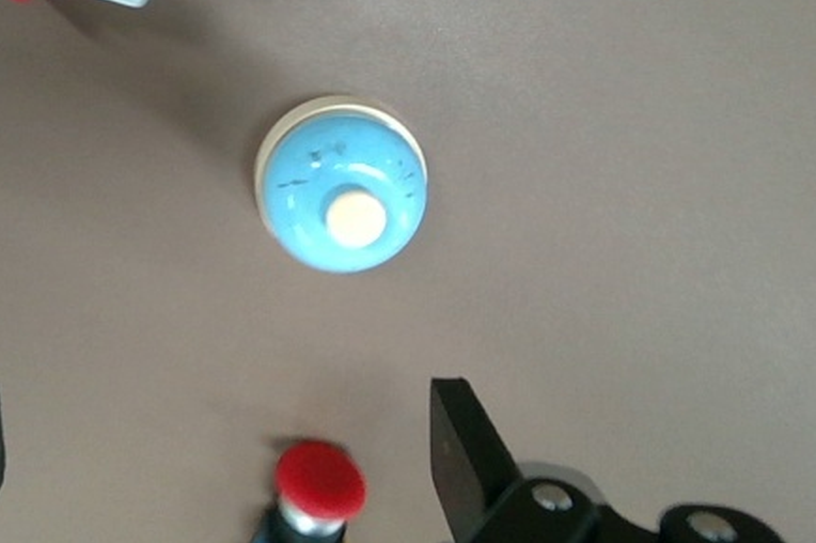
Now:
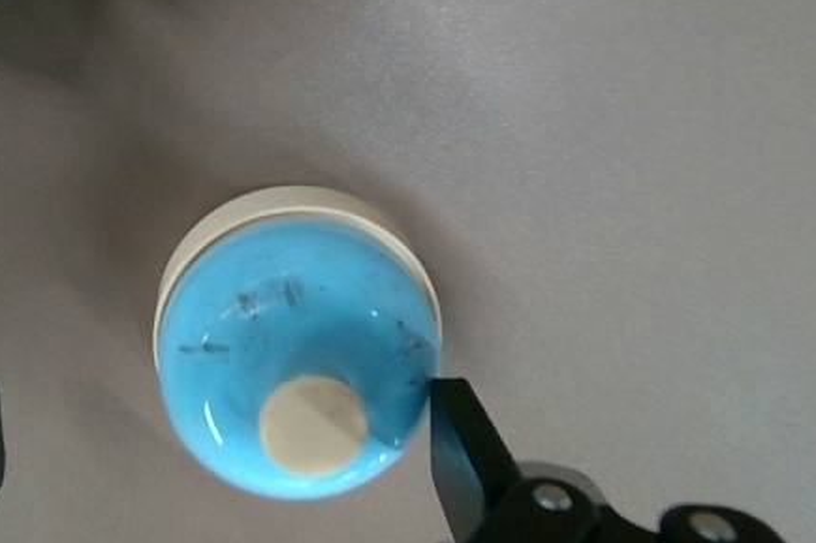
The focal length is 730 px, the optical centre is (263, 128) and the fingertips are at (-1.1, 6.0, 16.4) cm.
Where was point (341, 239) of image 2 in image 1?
[365, 121]
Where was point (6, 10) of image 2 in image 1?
[160, 3]
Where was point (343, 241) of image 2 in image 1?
[366, 122]
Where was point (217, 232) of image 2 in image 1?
[293, 122]
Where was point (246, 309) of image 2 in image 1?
[315, 160]
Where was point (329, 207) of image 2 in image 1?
[357, 105]
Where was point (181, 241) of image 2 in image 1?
[270, 130]
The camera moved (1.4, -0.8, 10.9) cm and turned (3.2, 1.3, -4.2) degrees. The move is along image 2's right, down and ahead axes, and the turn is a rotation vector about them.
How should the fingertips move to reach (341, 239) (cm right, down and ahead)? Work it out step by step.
Same point in image 1: (365, 121)
Lens distortion: small
With the camera's turn undone = (365, 121) rotated by (-3.2, -1.3, 4.2) degrees = (347, 169)
Parallax in y = 169 − 239 = -70 px
Pixels from centre = 169 − 128 = 41 px
Depth = (focal length × move down − pixels from centre × move ahead) ÷ parallax = (730 × (-0.8) − 41 × 10.9) ÷ (-70) = (-584 − 446.9) ÷ (-70) = -1030.9 ÷ (-70) = 14.7 cm
Right of the camera = (x − centre x) × depth ÷ focal length = (341 − 263) × 14.7 ÷ 730 = 1.6 cm
Down from the camera = (y − centre y) × depth ÷ focal length = (239 − 128) × 14.7 ÷ 730 = 2.2 cm
Offset = (right, down, depth) − fingertips = (1.6, 2.2, 14.7) − (-1.1, 6.0, 16.4) = (2.7, -3.8, -1.7) cm
Would closing now pinch that exact spot? no
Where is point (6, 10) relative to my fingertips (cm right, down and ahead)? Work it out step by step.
Same point in image 1: (160, 3)
Lens distortion: small
With the camera's turn undone = (160, 3) rotated by (-3.2, -1.3, 4.2) degrees = (152, 36)
Parallax in x = 152 − 6 = 146 px
Pixels from centre = 152 − 263 = -111 px
Depth = (focal length × move right − pixels from centre × move ahead) ÷ parallax = (730 × 1.4 − (-111) × 10.9) ÷ 146 = (1022 − (-1209.9)) ÷ 146 = 2231.9 ÷ 146 = 15.3 cm
Right of the camera = (x − centre x) × depth ÷ focal length = (6 − 263) × 15.3 ÷ 730 = -5.4 cm
Down from the camera = (y − centre y) × depth ÷ focal length = (10 − 128) × 15.3 ÷ 730 = -2.5 cm
Offset = (right, down, depth) − fingertips = (-5.4, -2.5, 15.3) − (-1.1, 6.0, 16.4) = (-4.3, -8.5, -1.1) cm
Would closing now pinch that exact spot? no
